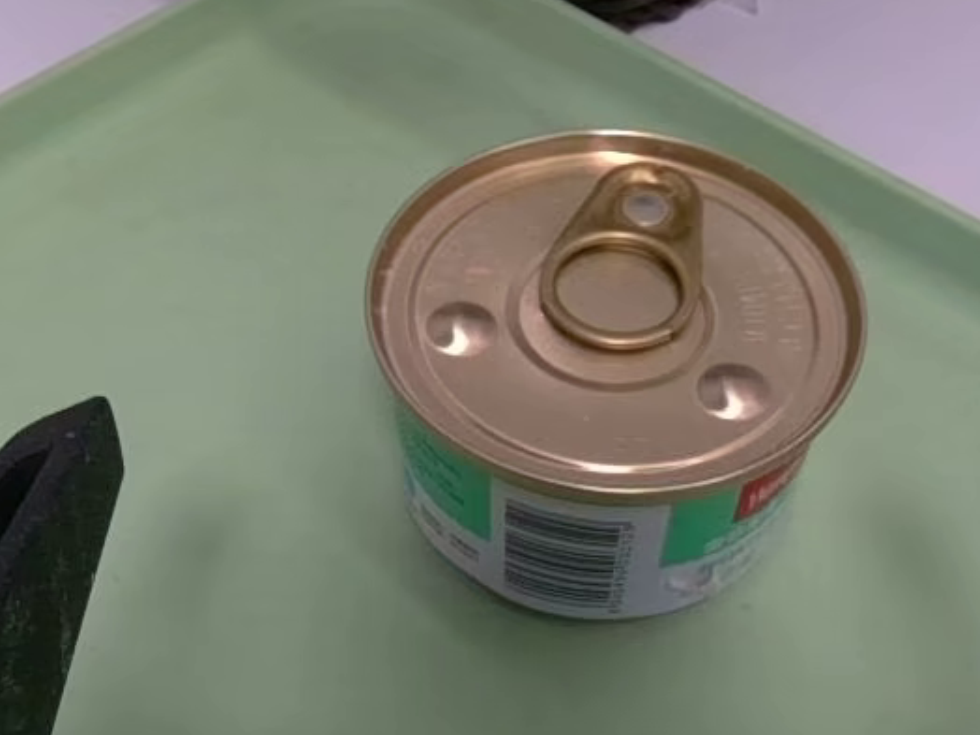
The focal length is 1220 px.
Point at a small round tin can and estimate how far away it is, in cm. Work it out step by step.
Pixel: (618, 296)
Endpoints: (480, 580), (700, 146)
Size in pixels = √((700 − 480)² + (580 − 146)²) = 487 px
Physical size ≈ 7.3 cm
Distance = focal length × physical size / size in pixels = 1220 × 7.3 / 487 = 18.3 cm
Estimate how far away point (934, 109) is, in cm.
24.9
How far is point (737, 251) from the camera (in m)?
0.171
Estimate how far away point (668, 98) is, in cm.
23.4
